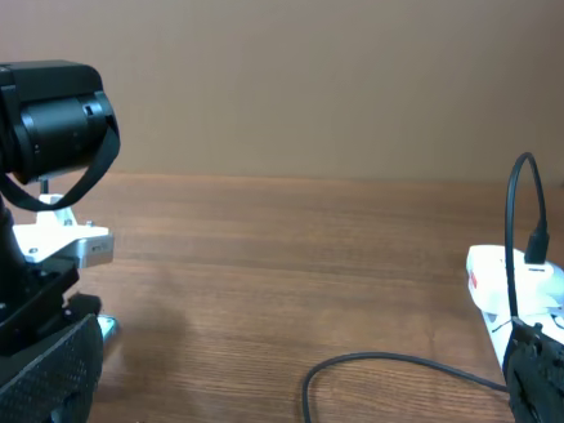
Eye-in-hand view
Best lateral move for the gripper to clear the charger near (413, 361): left.
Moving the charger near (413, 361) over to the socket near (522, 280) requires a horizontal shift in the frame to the right.
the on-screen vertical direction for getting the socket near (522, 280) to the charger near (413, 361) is down
